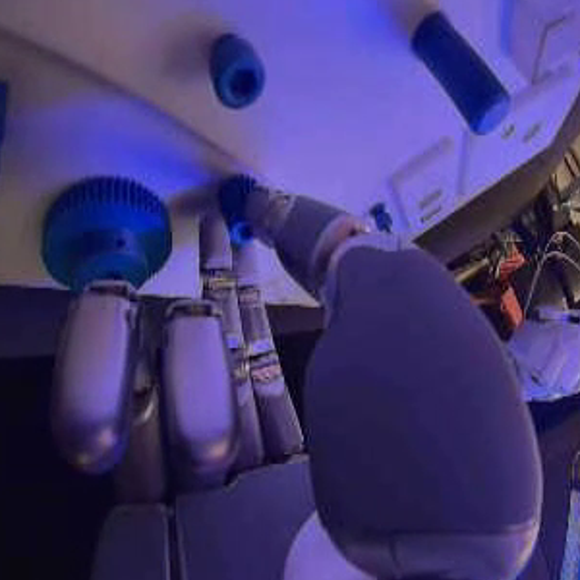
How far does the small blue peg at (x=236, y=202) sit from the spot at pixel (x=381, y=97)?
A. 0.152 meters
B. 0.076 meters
B. 0.076 meters
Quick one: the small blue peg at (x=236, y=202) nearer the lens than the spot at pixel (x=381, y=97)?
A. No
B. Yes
A. No
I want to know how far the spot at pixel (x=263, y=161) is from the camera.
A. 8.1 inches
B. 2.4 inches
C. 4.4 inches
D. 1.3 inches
C. 4.4 inches
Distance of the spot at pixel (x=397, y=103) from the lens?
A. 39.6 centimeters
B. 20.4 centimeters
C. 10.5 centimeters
C. 10.5 centimeters
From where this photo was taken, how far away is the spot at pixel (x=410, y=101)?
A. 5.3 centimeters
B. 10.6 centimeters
B. 10.6 centimeters
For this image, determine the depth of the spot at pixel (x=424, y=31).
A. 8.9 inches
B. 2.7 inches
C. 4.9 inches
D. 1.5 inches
B. 2.7 inches
